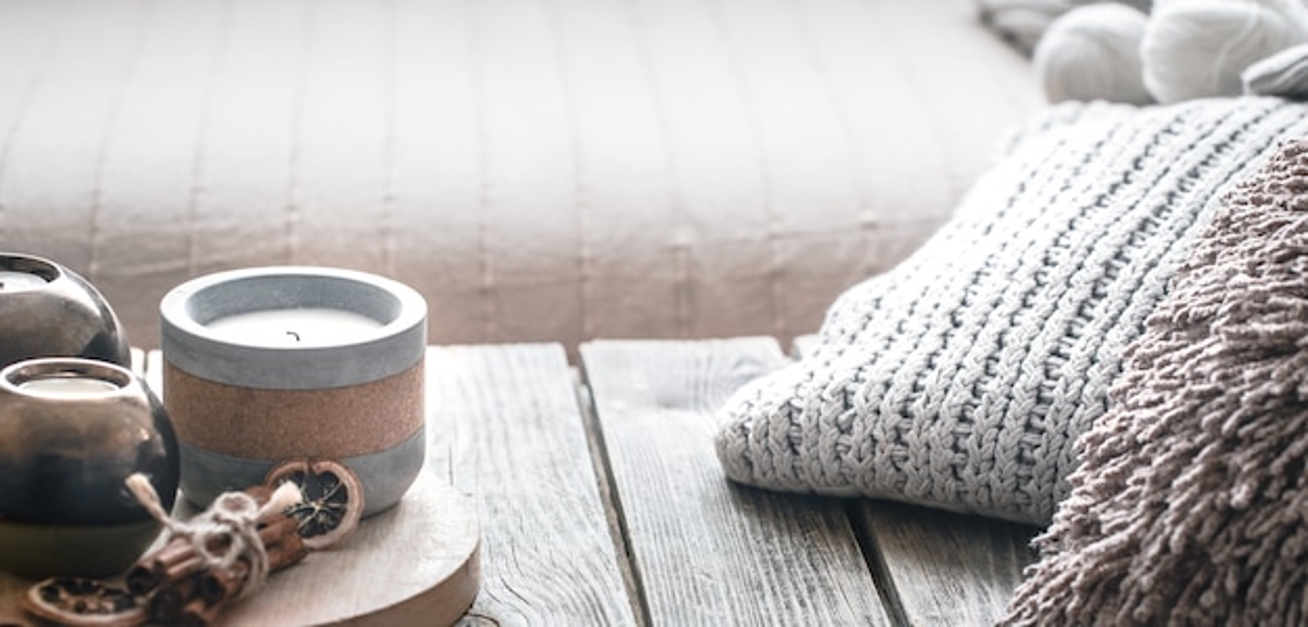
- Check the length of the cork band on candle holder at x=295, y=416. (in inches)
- 3.8 in
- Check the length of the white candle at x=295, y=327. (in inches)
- 2.7 in
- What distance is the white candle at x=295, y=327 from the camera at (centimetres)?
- 109.1 cm
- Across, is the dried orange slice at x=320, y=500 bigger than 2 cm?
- yes
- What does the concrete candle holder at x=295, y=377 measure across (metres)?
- 0.099 m
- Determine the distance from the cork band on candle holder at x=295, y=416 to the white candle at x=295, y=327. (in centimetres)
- 5.1 cm
